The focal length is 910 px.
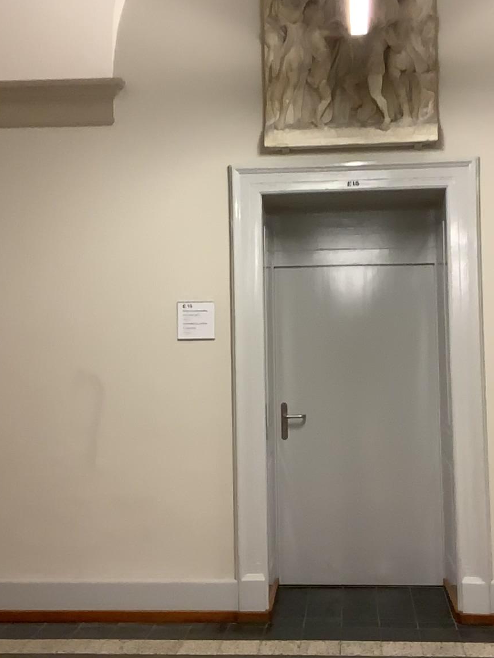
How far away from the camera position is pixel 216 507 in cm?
509

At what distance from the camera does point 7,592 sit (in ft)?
16.9

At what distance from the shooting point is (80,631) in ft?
16.1

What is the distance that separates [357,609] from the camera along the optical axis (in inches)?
200

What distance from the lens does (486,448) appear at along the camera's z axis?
16.1 ft

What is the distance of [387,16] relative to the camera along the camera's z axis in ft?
13.8

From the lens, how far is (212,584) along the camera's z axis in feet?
16.5
